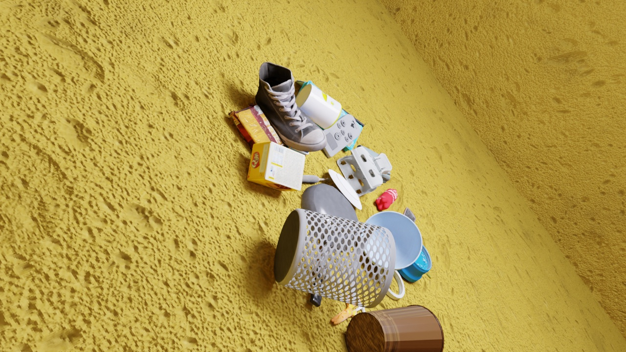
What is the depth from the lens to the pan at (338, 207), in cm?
100.0
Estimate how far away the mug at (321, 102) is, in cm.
121.3
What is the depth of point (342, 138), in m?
1.27
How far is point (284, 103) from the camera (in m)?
1.00
